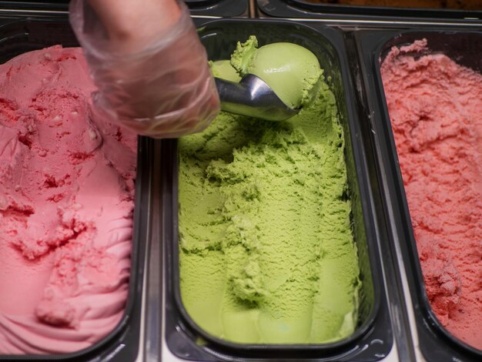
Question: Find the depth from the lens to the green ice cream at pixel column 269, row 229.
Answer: 0.580 m

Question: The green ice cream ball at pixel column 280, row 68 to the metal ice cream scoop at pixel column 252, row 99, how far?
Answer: 0.035 m

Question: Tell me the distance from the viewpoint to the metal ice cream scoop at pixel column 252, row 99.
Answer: 0.581 m

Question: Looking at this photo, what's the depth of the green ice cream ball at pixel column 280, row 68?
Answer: 0.594 m

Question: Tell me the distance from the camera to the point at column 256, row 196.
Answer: 0.588 m

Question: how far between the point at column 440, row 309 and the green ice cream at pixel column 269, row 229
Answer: 0.138 m

